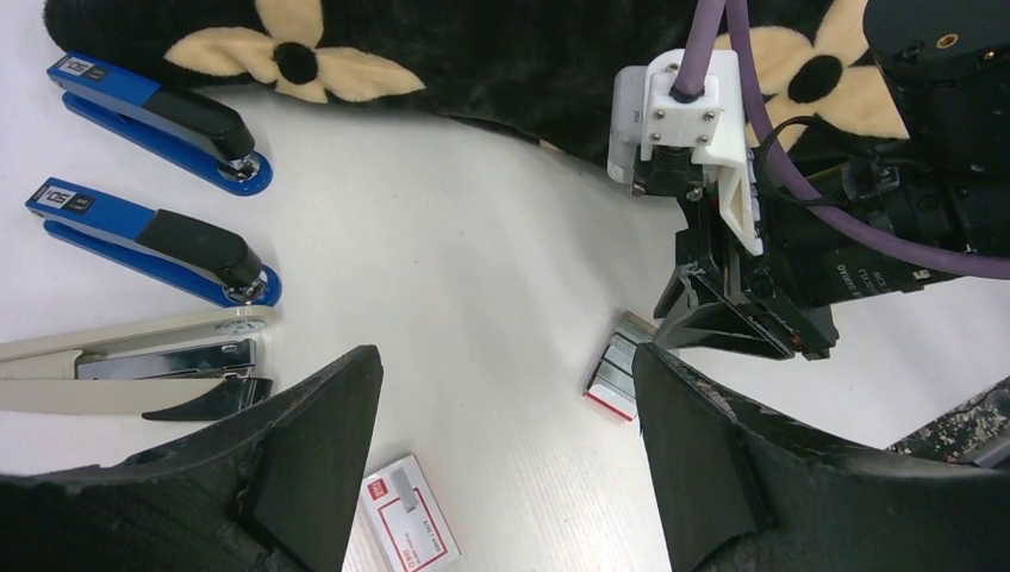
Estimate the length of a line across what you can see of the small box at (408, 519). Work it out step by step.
True span ≈ 3.9 cm
Edge pixels: (376, 535), (438, 506)
Span in pixels = sqrt((438 - 376)^2 + (535 - 506)^2) = 68 px
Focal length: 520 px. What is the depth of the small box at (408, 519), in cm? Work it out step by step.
Depth = focal length * true span / span in pixels = 520 * 3.9 / 68 = 29.8 cm
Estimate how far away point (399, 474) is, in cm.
31.9
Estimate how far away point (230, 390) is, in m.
0.302
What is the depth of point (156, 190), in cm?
36.1
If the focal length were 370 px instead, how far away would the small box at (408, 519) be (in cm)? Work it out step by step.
Depth = focal length * true span / span in pixels = 370 * 3.9 / 68 = 21.2 cm
